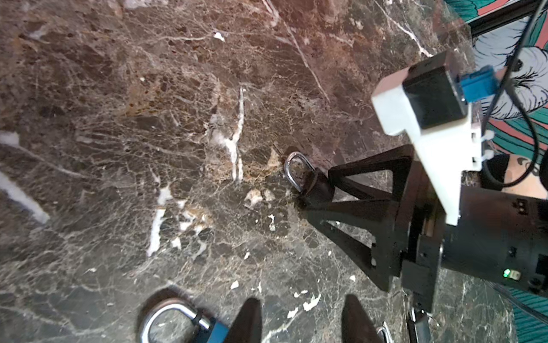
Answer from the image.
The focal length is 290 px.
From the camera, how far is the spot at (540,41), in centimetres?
58.6 centimetres

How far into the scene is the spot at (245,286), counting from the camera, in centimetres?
22.5 centimetres

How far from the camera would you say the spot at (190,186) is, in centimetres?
20.6 centimetres

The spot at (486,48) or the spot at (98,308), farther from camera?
The spot at (486,48)

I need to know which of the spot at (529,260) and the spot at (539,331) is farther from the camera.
The spot at (539,331)

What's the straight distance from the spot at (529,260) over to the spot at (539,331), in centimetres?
64.8 centimetres

